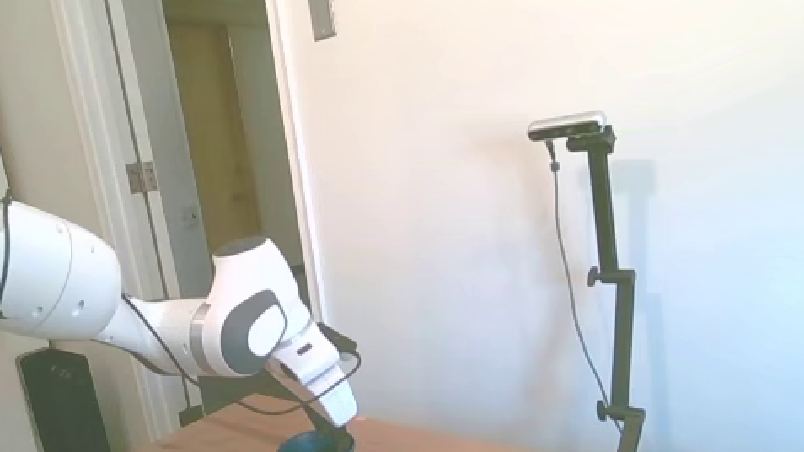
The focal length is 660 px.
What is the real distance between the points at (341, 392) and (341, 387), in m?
0.007
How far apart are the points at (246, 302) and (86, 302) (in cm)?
21.9
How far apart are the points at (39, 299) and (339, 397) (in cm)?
40.3
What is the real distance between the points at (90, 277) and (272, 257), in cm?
27.1
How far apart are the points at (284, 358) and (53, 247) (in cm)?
35.7
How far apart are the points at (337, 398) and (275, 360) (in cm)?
9.4
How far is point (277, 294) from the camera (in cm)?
81.5
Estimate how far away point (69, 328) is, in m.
0.585
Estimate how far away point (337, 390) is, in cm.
84.2
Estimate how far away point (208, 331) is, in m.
0.750
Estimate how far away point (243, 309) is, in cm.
75.8
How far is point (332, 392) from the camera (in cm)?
83.9
